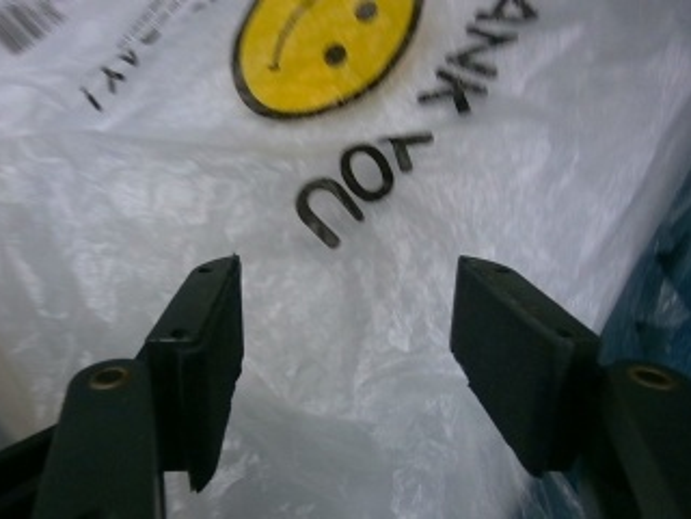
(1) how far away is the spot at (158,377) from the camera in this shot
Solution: That's 7.0 cm.
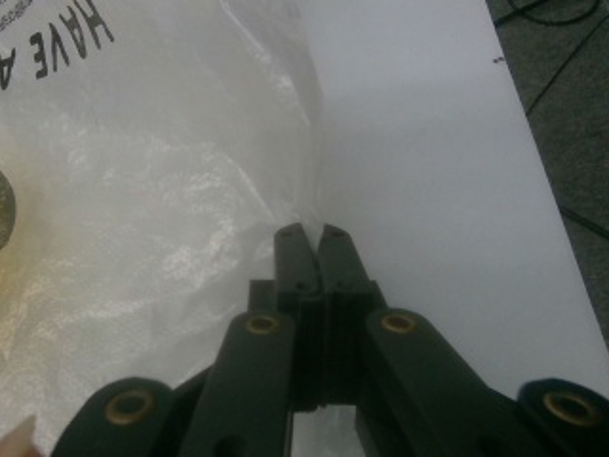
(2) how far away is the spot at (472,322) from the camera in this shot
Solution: That's 11.8 cm.
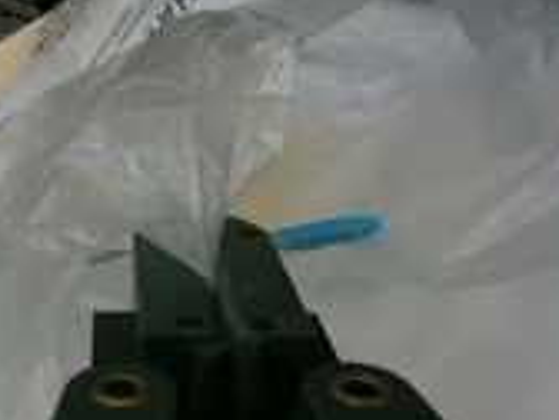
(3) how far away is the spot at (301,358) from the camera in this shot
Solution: That's 8.2 cm.
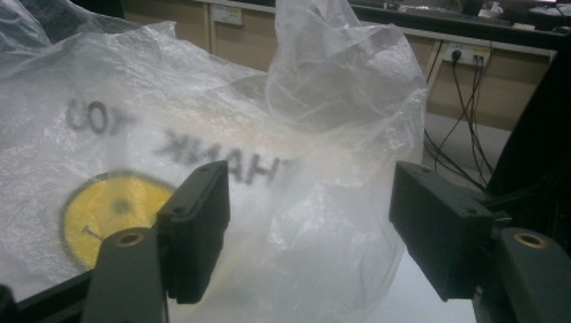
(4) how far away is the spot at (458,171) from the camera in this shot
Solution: That's 168.4 cm.
